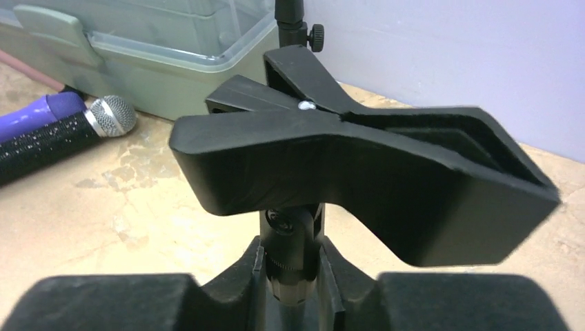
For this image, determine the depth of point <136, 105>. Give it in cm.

~40.0 centimetres

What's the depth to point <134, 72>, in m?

~0.341 metres

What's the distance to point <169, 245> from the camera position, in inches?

~11.5 inches

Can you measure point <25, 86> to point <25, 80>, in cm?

~1.9 centimetres

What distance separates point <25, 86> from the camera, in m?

~0.463 metres

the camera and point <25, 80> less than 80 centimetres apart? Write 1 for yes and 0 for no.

1

